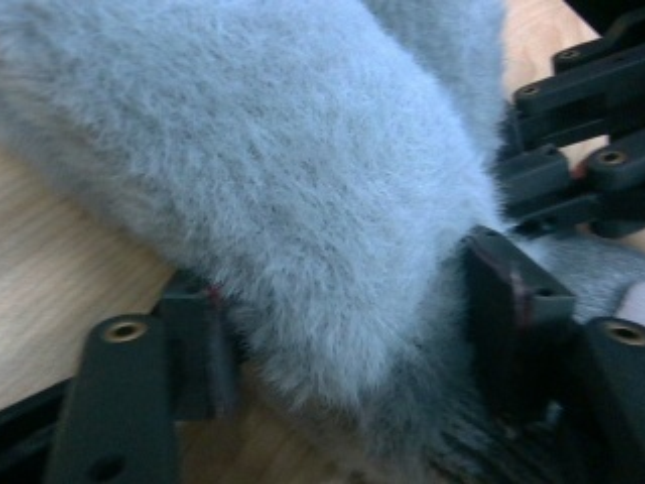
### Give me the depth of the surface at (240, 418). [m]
Depth: 0.099 metres.

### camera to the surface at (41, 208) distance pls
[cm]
Maybe 10.1 centimetres.

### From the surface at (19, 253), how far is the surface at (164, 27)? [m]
It's about 0.060 metres.

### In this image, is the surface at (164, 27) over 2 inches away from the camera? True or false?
true

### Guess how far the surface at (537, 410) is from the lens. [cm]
7.6 centimetres.

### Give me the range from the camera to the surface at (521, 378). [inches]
Somewhere near 2.9 inches.

